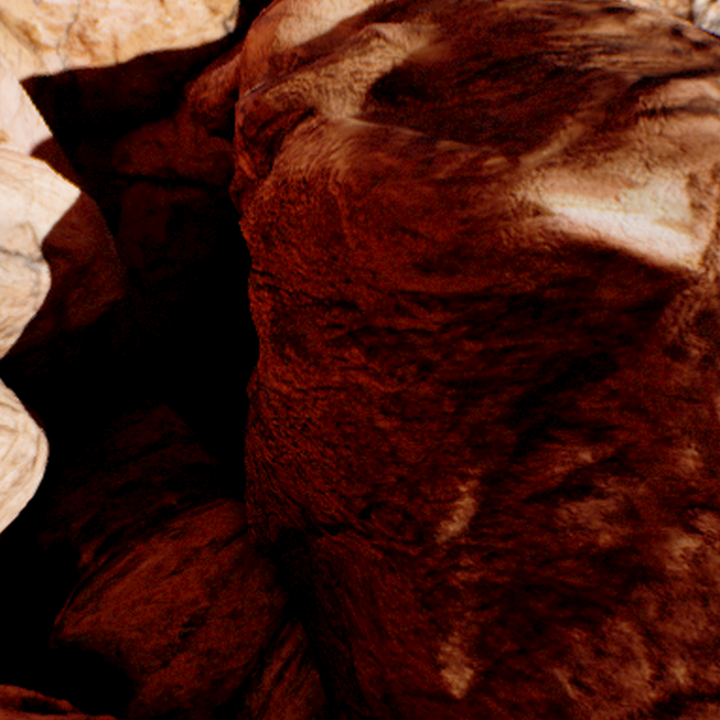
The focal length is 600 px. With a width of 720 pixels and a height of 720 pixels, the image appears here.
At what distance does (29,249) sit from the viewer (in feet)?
33.0

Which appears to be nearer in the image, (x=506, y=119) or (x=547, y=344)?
(x=547, y=344)

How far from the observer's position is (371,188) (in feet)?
25.6

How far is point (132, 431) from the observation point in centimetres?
1629

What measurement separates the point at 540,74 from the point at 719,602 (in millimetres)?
7280

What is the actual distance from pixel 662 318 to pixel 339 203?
162 inches

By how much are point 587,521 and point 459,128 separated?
17.9 feet

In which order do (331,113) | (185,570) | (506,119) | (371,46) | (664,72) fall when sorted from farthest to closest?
(185,570), (371,46), (331,113), (664,72), (506,119)

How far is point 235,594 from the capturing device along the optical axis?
40.8 ft

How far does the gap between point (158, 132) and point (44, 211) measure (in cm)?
1618

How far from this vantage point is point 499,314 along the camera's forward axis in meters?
7.29

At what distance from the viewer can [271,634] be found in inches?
482

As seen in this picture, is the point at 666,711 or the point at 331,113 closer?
the point at 666,711

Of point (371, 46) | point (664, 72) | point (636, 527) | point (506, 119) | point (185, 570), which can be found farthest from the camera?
point (185, 570)

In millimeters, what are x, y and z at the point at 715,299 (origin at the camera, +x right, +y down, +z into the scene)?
(3404, -525, 6412)

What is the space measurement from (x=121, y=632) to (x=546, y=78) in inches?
495

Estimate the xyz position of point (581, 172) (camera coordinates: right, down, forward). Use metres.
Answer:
(2.31, -1.94, 7.07)

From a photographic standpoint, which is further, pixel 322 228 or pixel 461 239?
pixel 322 228

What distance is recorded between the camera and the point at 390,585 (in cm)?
828

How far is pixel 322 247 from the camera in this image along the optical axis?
8645 mm

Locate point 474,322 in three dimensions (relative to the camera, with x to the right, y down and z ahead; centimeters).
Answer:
(130, -39, 738)

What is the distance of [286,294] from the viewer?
9.68 m

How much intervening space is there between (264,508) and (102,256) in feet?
19.3
